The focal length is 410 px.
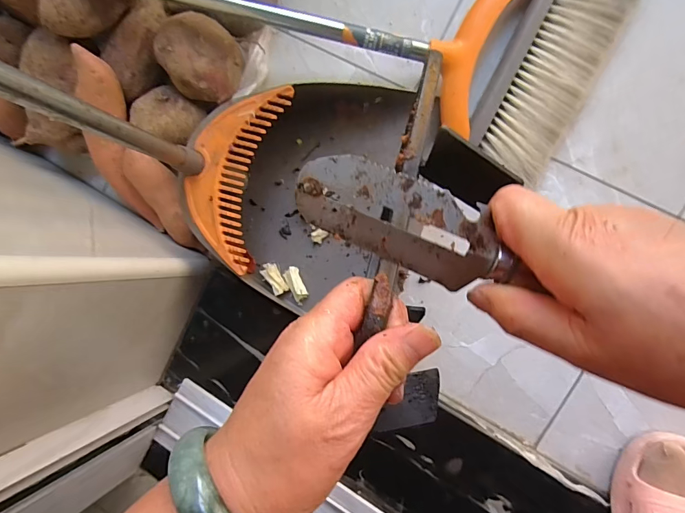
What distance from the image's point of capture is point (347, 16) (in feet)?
1.530

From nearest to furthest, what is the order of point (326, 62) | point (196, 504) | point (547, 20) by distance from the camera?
1. point (196, 504)
2. point (547, 20)
3. point (326, 62)

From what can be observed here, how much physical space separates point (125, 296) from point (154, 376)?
0.163 m

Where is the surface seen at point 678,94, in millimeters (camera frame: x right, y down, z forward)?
(331, -160, 402)

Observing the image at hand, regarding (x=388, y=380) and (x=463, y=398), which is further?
(x=463, y=398)

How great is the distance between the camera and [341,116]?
460 millimetres

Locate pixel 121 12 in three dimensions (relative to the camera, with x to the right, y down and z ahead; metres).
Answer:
(-0.236, -0.261, 0.447)

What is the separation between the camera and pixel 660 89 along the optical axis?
40.5cm

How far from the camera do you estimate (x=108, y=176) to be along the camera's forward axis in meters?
0.475

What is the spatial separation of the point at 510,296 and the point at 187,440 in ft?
0.471

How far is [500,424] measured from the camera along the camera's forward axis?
42.9 centimetres

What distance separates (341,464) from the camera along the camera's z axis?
0.151 m

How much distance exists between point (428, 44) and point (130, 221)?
37.3 cm

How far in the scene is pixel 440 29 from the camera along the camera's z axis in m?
0.449

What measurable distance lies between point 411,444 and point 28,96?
1.430 ft

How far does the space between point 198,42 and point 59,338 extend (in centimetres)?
31.8

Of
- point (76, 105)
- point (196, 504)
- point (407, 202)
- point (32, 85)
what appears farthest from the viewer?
point (76, 105)

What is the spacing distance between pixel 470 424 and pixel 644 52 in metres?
0.416

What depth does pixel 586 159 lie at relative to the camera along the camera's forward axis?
41.8 cm

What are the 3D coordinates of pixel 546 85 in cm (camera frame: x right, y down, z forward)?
(20.1, -16.8, 40.5)

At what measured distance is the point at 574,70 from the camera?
0.404 meters

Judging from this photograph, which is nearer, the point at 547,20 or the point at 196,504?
the point at 196,504

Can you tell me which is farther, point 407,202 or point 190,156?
point 190,156
